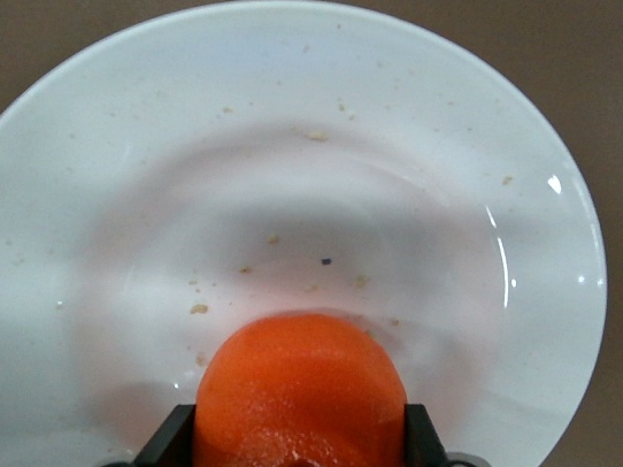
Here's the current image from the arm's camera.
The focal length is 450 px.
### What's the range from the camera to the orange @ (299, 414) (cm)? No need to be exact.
Around 12 cm.

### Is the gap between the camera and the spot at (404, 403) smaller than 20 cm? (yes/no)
Yes

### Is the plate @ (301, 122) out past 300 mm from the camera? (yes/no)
No

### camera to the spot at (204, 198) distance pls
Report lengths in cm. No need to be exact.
Close to 16 cm.

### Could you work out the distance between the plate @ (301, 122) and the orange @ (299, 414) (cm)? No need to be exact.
9 cm or so.

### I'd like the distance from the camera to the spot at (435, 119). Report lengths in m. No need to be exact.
About 0.14 m.

